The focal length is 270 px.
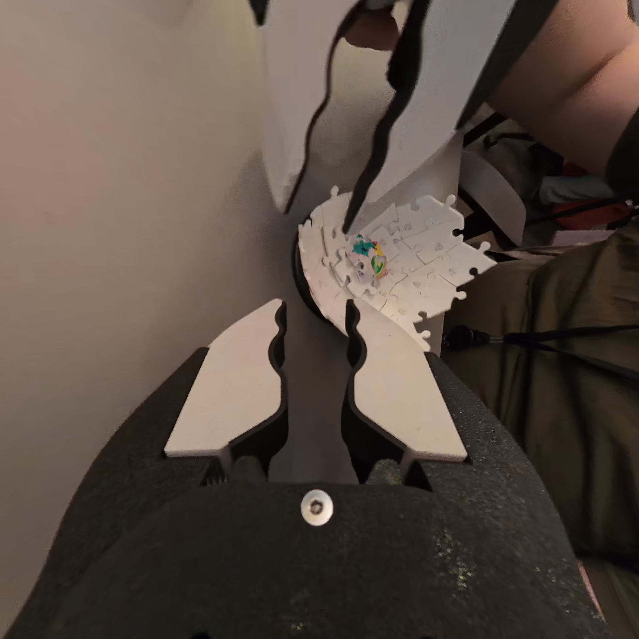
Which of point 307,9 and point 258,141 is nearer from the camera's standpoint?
point 307,9

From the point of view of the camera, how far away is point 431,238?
18.7 cm

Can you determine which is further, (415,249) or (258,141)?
(415,249)

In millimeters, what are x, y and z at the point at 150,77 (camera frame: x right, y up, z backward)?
(-89, 128, -141)

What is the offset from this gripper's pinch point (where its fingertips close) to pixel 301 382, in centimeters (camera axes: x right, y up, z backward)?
(-1.1, -5.0, -3.3)

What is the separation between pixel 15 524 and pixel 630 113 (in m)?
0.515

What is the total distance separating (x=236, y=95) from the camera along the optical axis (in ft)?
0.534

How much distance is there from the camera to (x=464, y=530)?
47 millimetres

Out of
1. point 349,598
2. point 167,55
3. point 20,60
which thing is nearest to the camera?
point 349,598

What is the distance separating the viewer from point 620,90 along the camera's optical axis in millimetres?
247

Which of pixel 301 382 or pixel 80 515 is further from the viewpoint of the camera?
pixel 301 382

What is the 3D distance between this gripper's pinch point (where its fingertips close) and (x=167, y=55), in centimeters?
15.8

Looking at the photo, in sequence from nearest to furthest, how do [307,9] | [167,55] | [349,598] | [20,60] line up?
[349,598] → [307,9] → [20,60] → [167,55]

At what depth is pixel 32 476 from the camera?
4.53 inches

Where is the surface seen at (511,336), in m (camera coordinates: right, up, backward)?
(0.221, -0.020, -0.309)

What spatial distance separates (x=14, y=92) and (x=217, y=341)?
14.5cm

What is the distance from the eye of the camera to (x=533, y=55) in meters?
0.243

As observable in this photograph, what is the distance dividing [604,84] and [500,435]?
382mm

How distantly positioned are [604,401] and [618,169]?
23.0cm

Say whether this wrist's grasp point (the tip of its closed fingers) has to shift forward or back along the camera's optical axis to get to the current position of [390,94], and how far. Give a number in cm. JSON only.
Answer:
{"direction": "forward", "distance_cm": 8.0}

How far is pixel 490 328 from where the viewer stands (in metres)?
0.340

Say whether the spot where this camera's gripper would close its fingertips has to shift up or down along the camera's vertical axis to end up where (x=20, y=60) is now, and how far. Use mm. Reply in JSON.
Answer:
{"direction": "up", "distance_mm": 106}

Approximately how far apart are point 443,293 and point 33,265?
0.728 ft

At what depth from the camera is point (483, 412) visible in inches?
2.86

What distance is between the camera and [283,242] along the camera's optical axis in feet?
0.571

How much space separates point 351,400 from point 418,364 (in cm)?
2.8

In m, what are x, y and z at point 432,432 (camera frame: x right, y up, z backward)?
(0.028, -0.028, -0.067)
